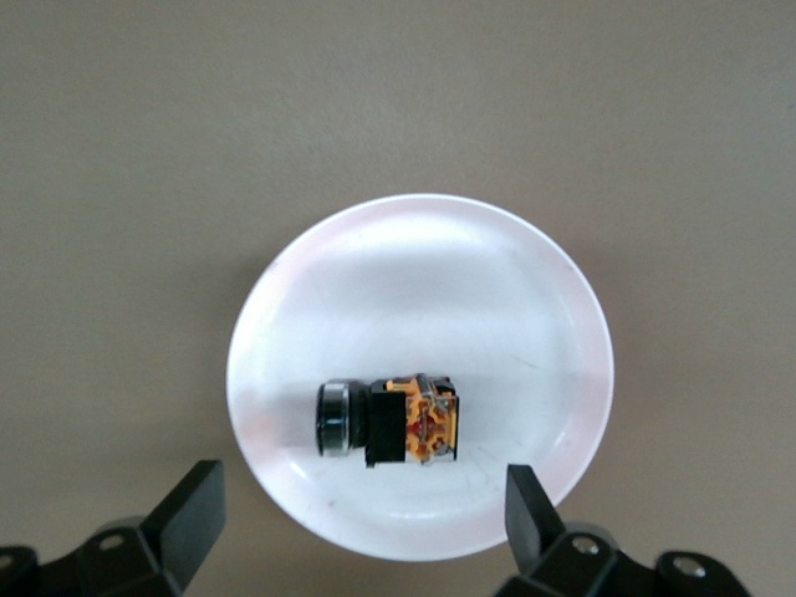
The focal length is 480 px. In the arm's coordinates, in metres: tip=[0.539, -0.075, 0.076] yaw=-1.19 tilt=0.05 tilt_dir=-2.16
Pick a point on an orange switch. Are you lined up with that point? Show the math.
Orange switch: pixel (392, 419)
Where the gripper would land: (372, 411)
Offset right in the picture ≈ 0.009 m
Offset up in the picture ≈ -0.004 m
Picture right, in the arm's axes = (cos(yaw), sin(yaw)) = (cos(-1.19), sin(-1.19)) = (0.372, -0.928)
Picture up, in the arm's axes = (-sin(yaw), cos(yaw)) = (0.928, 0.372)
Move = offset right × picture right + offset up × picture up = 0.009 × (0.372, -0.928) + (-0.004) × (0.928, 0.372) = (0.000, -0.010) m
Goal = tip + move = (0.539, -0.075) + (0.000, -0.010) = (0.539, -0.085) m
Distance to move = √(0.000² + (-0.010)²) = 0.010 m
Lined up (within 0.02 m)? 0.010 < 0.02, so yes
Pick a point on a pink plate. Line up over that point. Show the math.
Pink plate: pixel (423, 280)
Where the gripper would land: (372, 411)
Offset right in the picture ≈ 0.026 m
Offset up in the picture ≈ 0.057 m
Picture right, in the arm's axes = (cos(yaw), sin(yaw)) = (cos(-1.19), sin(-1.19)) = (0.372, -0.928)
Picture up, in the arm's axes = (-sin(yaw), cos(yaw)) = (0.928, 0.372)
Move = offset right × picture right + offset up × picture up = 0.026 × (0.372, -0.928) + 0.057 × (0.928, 0.372) = (0.063, -0.003) m
Goal = tip + move = (0.539, -0.075) + (0.063, -0.003) = (0.602, -0.078) m
Distance to move = √(0.063² + (-0.003)²) = 0.063 m
Lined up before the move (within 0.02 m)? 0.063 ≥ 0.02, so no
